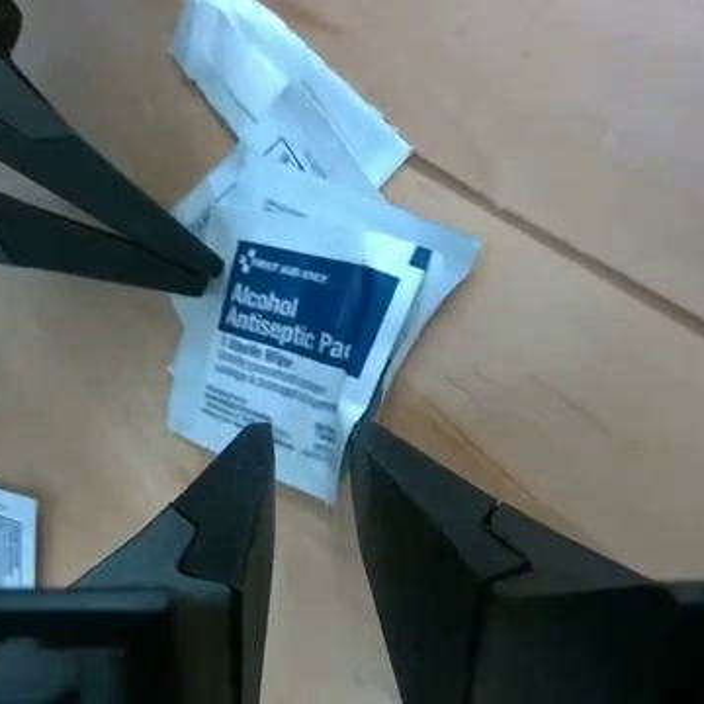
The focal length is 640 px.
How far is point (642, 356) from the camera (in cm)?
9.5
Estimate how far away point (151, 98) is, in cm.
14.5
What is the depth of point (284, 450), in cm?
12.6
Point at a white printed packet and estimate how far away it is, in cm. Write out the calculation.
Location: (300, 313)
Opposite edges: (246, 423), (325, 223)
Apparent size = √((325 - 246)² + (423 - 223)²) = 215 px
Physical size ≈ 4.3 cm
Distance = focal length · physical size / apparent size = 640 · 4.3 / 215 = 12.8 cm
